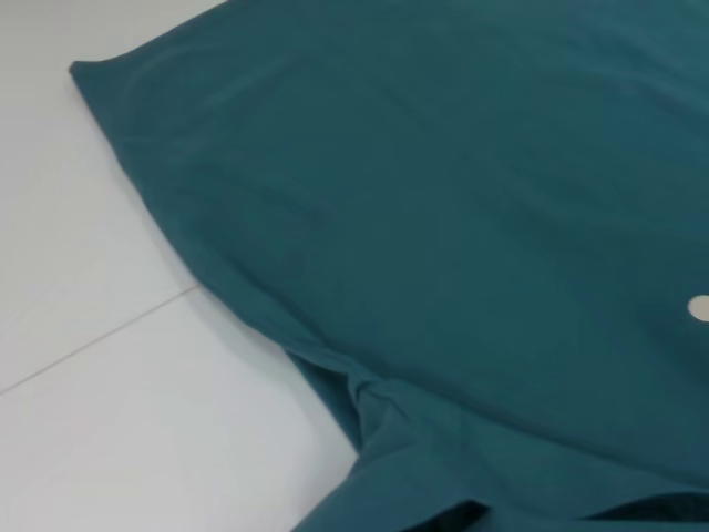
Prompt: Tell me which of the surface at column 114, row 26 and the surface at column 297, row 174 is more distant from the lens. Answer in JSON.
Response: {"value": "surface at column 114, row 26"}

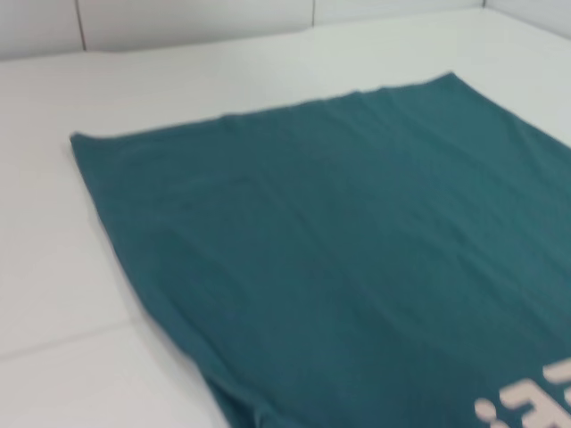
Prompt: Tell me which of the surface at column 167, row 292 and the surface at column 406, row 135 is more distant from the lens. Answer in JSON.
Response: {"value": "surface at column 406, row 135"}

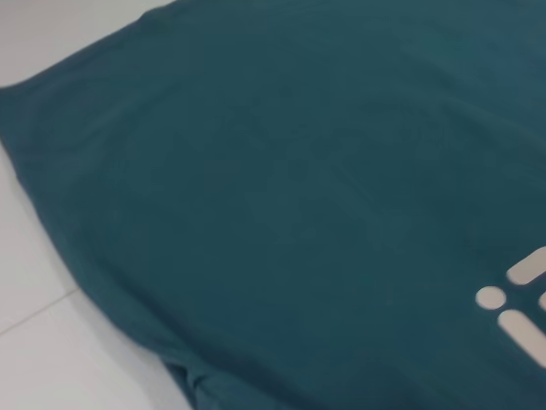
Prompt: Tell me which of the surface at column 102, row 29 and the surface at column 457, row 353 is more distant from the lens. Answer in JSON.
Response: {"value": "surface at column 102, row 29"}

